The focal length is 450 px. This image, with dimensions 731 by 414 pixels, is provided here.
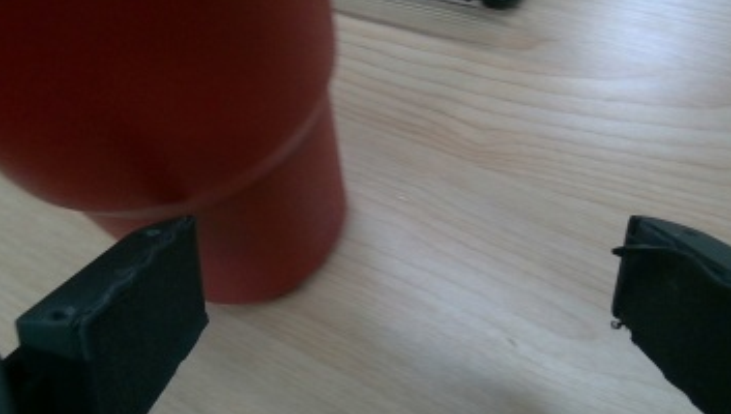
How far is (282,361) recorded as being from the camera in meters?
0.14

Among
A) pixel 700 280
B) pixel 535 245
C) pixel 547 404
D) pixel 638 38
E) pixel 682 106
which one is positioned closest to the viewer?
pixel 700 280

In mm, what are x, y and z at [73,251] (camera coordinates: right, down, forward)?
(-110, 17, 170)

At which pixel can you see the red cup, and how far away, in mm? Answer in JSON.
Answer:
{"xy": [170, 112], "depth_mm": 77}

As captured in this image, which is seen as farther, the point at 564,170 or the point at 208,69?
the point at 564,170

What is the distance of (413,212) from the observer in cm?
16.6

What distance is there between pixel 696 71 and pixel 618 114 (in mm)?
46

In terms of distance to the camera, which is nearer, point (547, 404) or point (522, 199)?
point (547, 404)

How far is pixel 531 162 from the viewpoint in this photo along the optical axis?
0.566ft

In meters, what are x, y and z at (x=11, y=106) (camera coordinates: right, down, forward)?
(-0.053, -0.015, 0.068)

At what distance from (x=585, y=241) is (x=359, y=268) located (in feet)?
0.25

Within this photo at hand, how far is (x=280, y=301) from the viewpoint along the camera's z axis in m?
0.15

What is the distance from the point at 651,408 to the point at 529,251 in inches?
2.18

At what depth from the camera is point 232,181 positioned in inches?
3.82

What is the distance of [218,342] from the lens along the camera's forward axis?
0.477 feet

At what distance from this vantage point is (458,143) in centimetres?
18.1

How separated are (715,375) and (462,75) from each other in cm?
16.0

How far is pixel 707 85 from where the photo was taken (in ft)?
0.61
